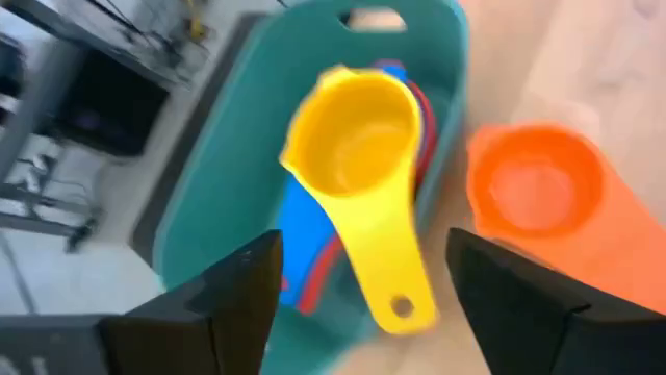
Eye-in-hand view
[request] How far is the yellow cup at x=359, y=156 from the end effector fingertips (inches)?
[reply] 3.9
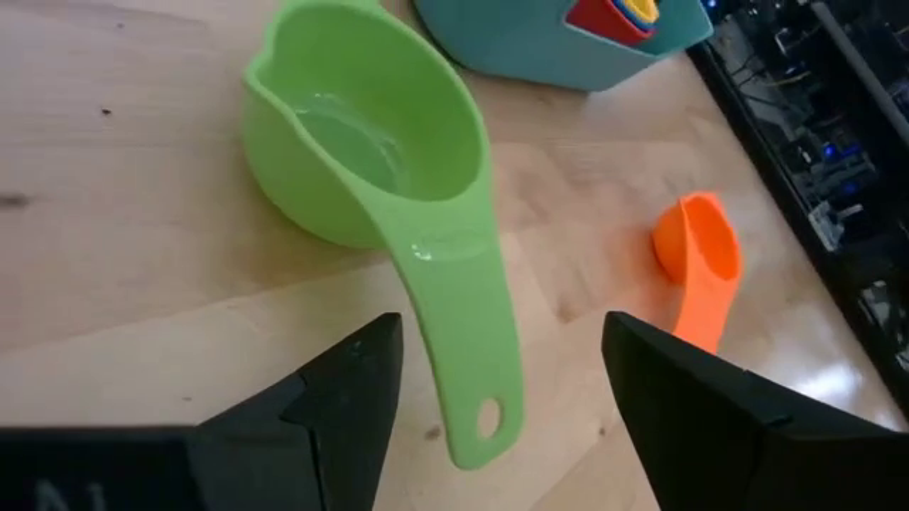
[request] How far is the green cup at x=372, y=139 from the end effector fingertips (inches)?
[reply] 3.6
